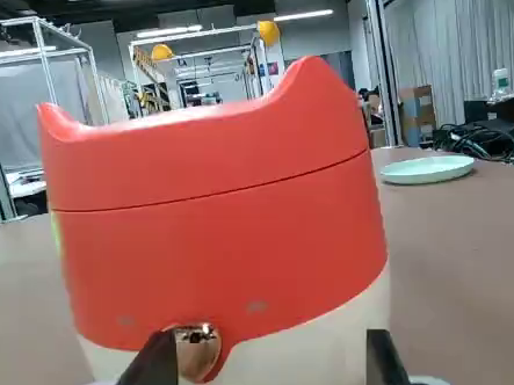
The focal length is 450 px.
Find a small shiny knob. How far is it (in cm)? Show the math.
Pixel: (197, 341)
Endpoints: (195, 324), (203, 378)
Span in pixels = √((203 − 195)² + (378 − 324)²) = 55 px
Real span ≈ 2.3 cm
Distance from the camera = focal length × real span ÷ span in pixels = 450 × 2.3 ÷ 55 = 18.8 cm
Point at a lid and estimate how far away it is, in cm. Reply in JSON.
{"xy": [200, 151], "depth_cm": 17.1}
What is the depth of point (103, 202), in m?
0.179
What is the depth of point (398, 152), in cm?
130.7
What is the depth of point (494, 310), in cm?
34.0
